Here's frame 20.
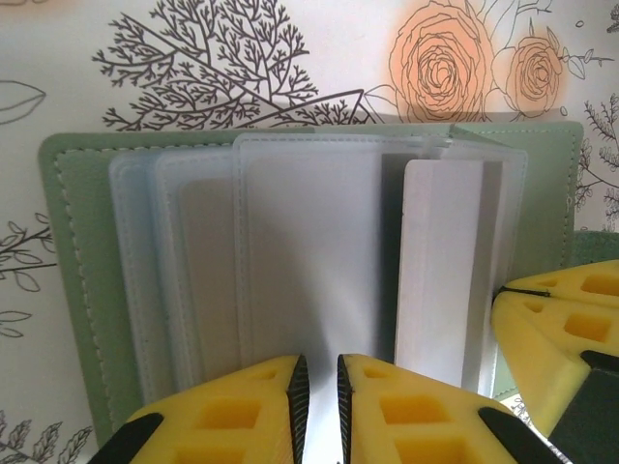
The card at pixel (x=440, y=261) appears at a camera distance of 10.5 centimeters.
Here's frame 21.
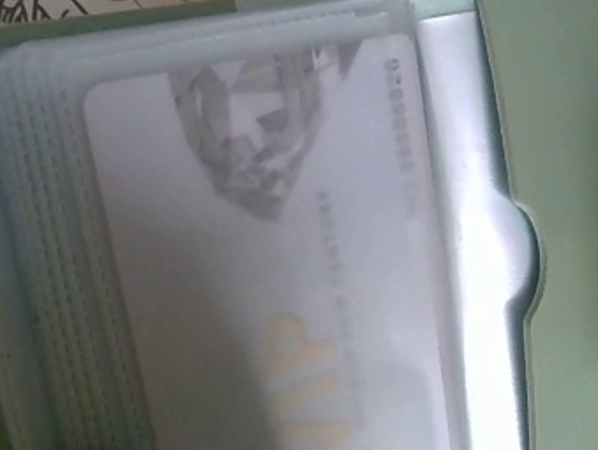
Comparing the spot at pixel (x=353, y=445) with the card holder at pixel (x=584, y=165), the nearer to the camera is the spot at pixel (x=353, y=445).
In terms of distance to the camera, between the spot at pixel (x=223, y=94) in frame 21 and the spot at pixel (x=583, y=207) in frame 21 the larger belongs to the spot at pixel (x=583, y=207) in frame 21.
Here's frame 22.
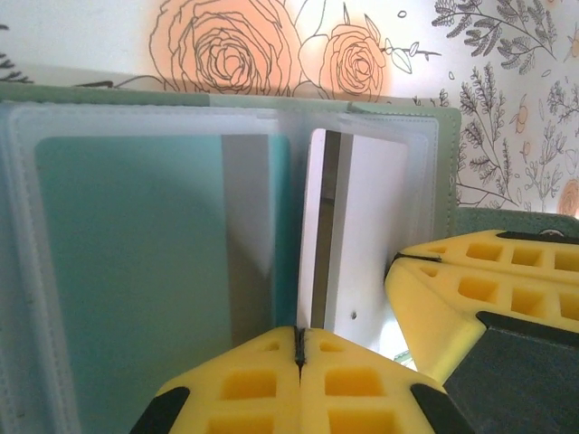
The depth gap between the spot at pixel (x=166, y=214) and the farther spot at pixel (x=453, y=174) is 7.0 centimeters.
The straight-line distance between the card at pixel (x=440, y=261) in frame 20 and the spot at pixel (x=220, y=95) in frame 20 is 7.2 centimeters.
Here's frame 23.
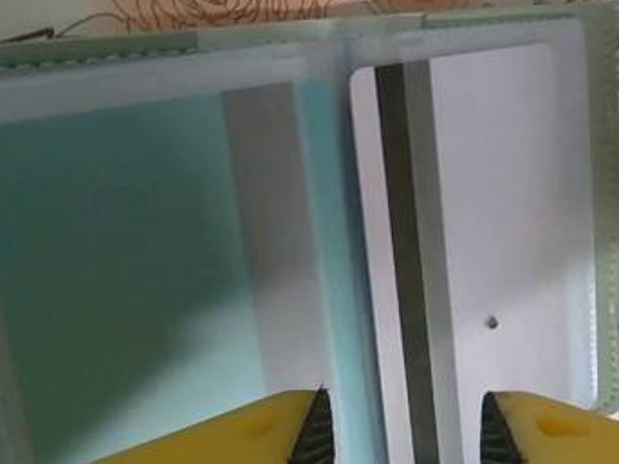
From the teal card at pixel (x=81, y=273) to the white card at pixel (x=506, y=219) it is 8.5 centimeters.
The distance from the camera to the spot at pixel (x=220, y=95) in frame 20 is 8.5 centimeters.
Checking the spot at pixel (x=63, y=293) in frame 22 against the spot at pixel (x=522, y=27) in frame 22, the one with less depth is the spot at pixel (x=63, y=293) in frame 22.
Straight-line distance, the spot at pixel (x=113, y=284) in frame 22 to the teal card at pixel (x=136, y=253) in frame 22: 0.7 centimeters.
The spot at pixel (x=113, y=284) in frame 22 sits 7.1 centimeters from the camera.
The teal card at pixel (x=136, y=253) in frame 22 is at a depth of 7.2 centimeters.
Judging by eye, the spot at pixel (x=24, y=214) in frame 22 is 6.0 centimeters from the camera.
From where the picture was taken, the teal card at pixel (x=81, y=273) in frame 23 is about 10.3 centimeters away.
